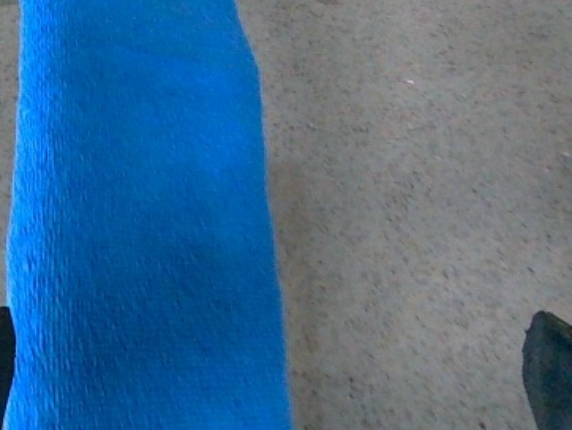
**Question:** is the towel at pixel (133, 275) nearer to camera compared to the grey speckled desktop at pixel (459, 165)
Write 1 for yes and 0 for no.
**Answer:** 1

**Question:** is the spot at pixel (111, 291) nearer to camera compared to the spot at pixel (293, 136)
Write 1 for yes and 0 for no.
**Answer:** 1

**Question:** is the spot at pixel (92, 408) nearer to camera compared to the spot at pixel (553, 391)
Write 1 for yes and 0 for no.
**Answer:** 0

